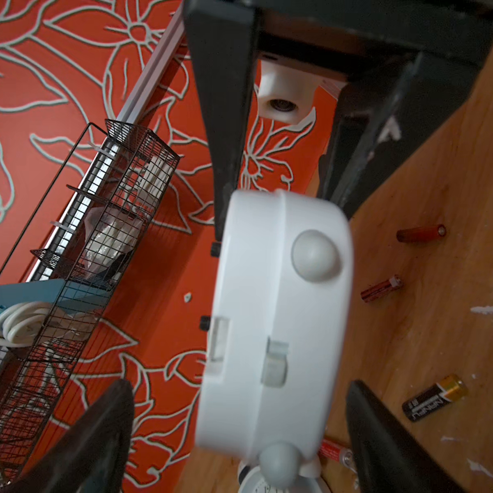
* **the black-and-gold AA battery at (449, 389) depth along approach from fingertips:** 7.1 centimetres.
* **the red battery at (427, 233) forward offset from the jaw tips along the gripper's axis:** 18.8 centimetres.
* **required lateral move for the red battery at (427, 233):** Right.
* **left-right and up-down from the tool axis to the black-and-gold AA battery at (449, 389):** Right by 14.9 centimetres, then down by 9.5 centimetres.
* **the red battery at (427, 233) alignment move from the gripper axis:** Right by 18.4 centimetres, then down by 3.3 centimetres.
